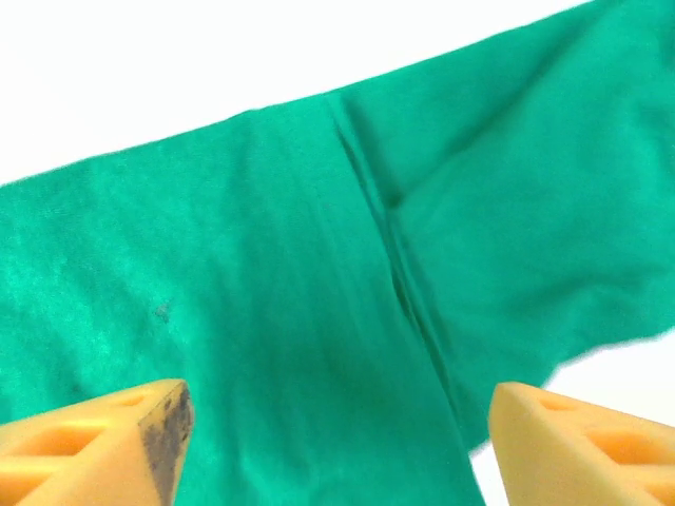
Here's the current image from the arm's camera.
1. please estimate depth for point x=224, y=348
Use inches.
Around 5.8in.
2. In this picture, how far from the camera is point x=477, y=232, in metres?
Around 0.186m.
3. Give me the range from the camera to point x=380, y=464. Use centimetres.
Around 16.6cm.
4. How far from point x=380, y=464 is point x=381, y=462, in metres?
Around 0.001m.
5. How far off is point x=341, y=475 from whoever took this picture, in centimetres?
Around 16.3cm.
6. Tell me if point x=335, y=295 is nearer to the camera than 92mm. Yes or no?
No.
